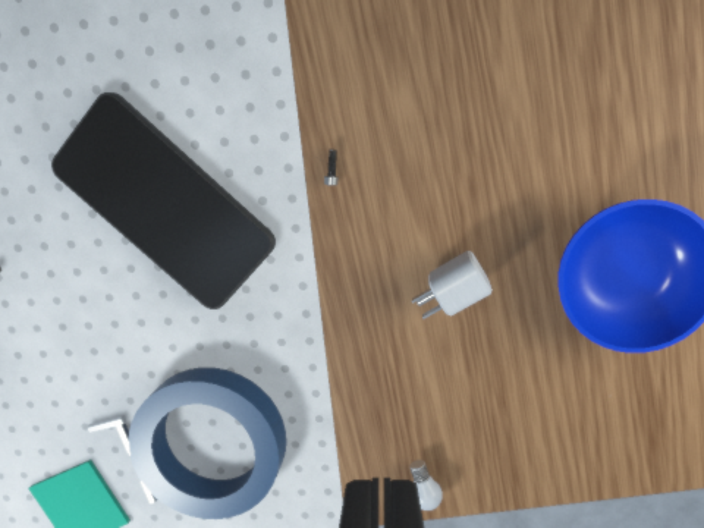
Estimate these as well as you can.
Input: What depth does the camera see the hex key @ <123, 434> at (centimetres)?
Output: 45.8 centimetres
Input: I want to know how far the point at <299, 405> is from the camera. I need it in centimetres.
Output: 43.9 centimetres
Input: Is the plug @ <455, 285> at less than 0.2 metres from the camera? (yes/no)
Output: No
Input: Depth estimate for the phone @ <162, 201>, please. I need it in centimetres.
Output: 40.5 centimetres
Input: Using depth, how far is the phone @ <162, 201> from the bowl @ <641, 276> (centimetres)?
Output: 31.8 centimetres
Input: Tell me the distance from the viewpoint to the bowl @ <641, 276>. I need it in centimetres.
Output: 38.1 centimetres
